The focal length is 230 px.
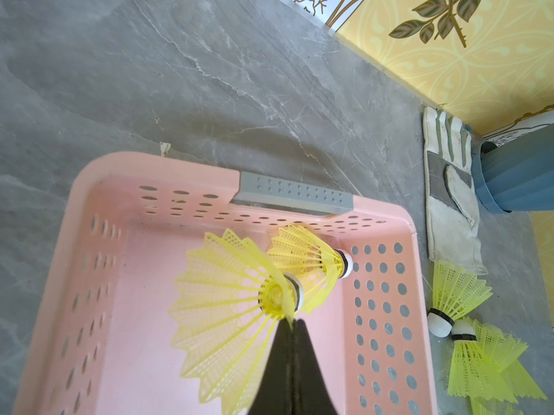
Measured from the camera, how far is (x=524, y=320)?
0.40m

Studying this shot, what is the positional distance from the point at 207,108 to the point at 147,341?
6.93 inches

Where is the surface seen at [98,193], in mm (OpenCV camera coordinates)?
(-75, -6, 102)

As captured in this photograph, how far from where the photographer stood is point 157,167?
0.349ft

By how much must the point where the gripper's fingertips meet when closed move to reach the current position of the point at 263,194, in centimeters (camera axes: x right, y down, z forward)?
(-1.2, -5.5, 3.1)

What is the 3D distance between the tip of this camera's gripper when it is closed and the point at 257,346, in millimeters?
26

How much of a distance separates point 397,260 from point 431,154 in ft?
0.81

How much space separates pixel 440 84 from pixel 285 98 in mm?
336

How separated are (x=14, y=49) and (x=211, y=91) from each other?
0.415ft

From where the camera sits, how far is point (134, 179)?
0.345 feet

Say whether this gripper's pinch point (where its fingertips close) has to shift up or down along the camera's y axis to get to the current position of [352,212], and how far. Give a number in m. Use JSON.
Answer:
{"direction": "up", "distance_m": 0.045}

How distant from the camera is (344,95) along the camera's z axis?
0.30 m

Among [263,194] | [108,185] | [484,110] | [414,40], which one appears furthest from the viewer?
[484,110]

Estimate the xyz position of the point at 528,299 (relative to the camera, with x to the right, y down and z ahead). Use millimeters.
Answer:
(475, 163, 419)

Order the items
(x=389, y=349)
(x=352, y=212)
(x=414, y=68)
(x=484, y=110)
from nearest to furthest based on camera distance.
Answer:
(x=352, y=212), (x=389, y=349), (x=414, y=68), (x=484, y=110)

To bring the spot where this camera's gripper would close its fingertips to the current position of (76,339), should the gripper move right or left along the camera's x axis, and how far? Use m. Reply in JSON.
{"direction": "left", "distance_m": 0.089}

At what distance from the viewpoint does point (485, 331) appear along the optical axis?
0.930ft

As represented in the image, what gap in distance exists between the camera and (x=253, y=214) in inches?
6.52

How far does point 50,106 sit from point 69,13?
0.239 feet

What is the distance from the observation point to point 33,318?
14.2cm

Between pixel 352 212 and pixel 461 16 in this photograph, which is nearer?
pixel 352 212

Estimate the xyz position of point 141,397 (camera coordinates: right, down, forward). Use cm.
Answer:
(-8.5, 11.3, 15.4)

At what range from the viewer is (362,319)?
0.692 feet

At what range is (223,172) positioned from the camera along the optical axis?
0.388ft

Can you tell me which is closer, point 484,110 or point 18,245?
point 18,245

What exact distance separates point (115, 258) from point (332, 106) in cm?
26.1

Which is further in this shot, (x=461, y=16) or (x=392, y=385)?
(x=461, y=16)
